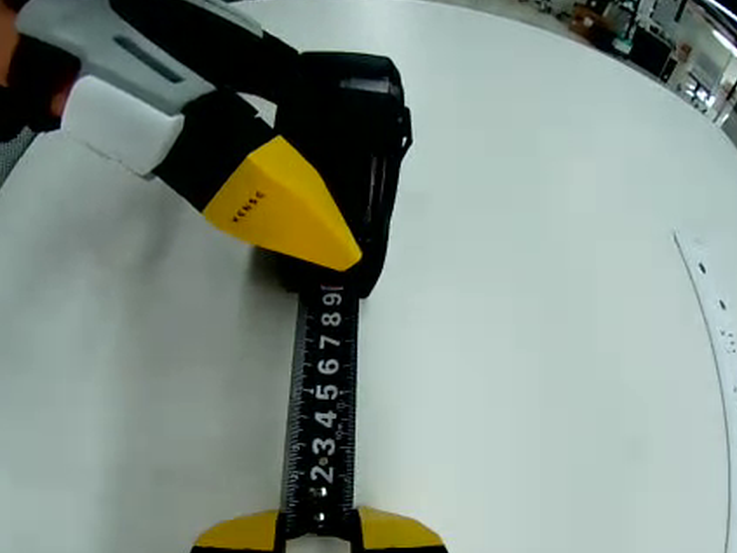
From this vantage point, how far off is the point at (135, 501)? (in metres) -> 0.106
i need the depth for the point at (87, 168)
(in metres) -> 0.207
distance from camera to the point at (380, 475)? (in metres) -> 0.125
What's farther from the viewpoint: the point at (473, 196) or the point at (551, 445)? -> point at (473, 196)
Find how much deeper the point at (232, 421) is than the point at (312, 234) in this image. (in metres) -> 0.026
